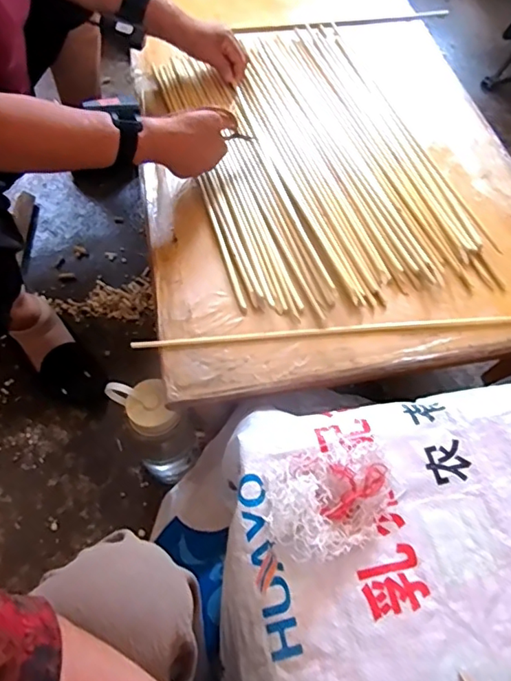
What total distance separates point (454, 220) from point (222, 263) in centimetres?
31.7

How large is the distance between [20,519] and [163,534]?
0.21 metres

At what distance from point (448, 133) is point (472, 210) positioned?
16.5cm

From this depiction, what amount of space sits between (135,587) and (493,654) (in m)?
0.28

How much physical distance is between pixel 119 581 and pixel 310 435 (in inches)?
9.06

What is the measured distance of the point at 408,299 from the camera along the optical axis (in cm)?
64.6

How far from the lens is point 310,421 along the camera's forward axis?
52.1cm

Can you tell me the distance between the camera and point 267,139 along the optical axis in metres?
0.78

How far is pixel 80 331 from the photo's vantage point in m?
0.91

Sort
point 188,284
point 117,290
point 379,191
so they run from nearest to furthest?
point 188,284
point 379,191
point 117,290

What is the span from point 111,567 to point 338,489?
199 millimetres

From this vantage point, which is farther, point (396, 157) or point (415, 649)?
point (396, 157)

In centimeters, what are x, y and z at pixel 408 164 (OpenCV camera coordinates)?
(22.5, -25.8, 76.6)

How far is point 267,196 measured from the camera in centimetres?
73.3

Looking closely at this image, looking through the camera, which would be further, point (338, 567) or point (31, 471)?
point (31, 471)

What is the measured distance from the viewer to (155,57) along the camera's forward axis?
89.4 cm

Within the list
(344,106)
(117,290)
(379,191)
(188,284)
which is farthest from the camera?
(117,290)

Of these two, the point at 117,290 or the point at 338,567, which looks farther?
the point at 117,290

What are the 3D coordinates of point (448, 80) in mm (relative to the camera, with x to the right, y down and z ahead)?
(323, -437, 870)

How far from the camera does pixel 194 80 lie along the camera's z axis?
0.85 m

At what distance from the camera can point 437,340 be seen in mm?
615

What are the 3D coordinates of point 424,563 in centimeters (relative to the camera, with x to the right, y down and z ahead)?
(14.0, 18.4, 44.8)

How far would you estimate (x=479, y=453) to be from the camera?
488 millimetres
